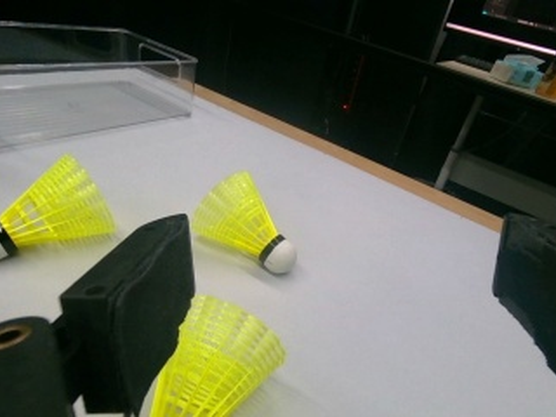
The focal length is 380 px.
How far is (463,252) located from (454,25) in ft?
4.707

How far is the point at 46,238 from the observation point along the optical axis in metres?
0.270

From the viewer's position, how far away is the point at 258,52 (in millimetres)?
1655

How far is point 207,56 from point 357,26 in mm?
694

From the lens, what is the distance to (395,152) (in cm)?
190.7

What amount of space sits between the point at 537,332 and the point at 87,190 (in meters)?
0.272

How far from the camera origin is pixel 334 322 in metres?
0.267

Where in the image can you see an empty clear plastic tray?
(73, 86)

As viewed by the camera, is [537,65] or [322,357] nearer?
[322,357]

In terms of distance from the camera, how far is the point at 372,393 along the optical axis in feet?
0.735

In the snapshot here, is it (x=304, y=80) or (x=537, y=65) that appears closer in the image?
(x=537, y=65)

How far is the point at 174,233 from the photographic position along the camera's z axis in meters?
0.085

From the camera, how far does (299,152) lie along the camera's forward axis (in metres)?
0.517

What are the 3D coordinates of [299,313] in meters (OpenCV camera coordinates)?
(0.016, 0.075, 0.268)

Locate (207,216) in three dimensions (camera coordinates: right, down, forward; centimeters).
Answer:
(-5.2, 0.6, 29.0)

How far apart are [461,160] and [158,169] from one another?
5.279 feet

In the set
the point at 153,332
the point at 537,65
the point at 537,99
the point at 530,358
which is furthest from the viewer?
the point at 537,65

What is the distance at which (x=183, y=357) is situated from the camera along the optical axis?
0.176 m
